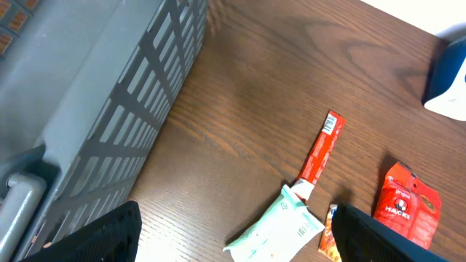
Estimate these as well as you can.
From the fingertips, the distance to the red pouch @ x=410, y=203 comes to 358 mm.
Centering the tool tip on the package @ x=328, y=247 calls for a sideways translation of 137 mm to the right.
Ignoring sideways offset, the package @ x=328, y=247 is ahead of the fingertips along the approach axis by 163 mm.
Measured in the wrist cam image, the package @ x=328, y=247's vertical distance from the end effector's aim line is 231 mm down.
